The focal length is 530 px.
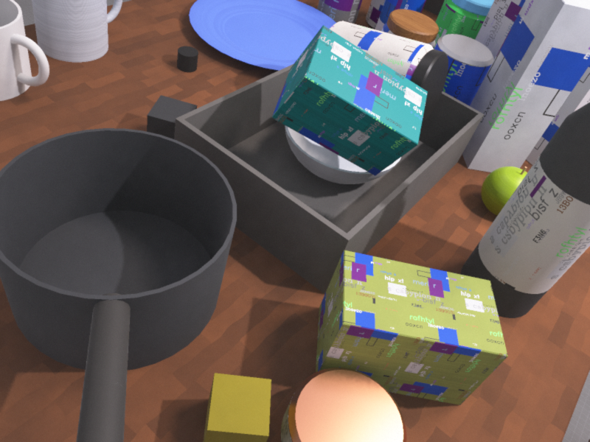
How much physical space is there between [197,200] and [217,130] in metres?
0.117

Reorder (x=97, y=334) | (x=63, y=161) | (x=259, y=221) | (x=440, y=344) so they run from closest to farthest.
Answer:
(x=97, y=334) < (x=440, y=344) < (x=63, y=161) < (x=259, y=221)

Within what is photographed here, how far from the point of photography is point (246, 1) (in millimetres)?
844

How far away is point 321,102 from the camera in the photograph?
1.550 feet

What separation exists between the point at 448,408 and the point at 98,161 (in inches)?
13.90

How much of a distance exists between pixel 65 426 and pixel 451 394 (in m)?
0.286

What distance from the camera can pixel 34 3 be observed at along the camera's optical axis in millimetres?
608

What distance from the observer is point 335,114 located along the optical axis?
0.480 metres

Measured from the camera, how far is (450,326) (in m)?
0.382

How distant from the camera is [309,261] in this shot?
0.471 m

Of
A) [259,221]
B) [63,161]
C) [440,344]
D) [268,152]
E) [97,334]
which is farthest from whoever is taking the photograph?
[268,152]

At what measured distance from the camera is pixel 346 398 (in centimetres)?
37.4

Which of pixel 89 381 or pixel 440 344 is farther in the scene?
pixel 440 344

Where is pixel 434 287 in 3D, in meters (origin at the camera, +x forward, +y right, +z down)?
(0.405, 0.107, 0.051)

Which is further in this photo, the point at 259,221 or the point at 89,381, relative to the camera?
the point at 259,221

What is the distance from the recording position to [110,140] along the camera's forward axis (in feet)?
1.425

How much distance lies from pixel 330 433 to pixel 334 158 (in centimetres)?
33.9

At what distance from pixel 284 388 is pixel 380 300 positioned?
0.103 meters

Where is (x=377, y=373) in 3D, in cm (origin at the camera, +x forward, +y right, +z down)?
(40.6, 6.3, 11.7)

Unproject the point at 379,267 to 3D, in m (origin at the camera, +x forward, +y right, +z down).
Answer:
(0.407, 0.065, 0.036)

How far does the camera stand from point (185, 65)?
2.220 feet

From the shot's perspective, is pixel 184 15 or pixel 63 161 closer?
pixel 63 161

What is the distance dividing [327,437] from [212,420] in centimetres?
7.8
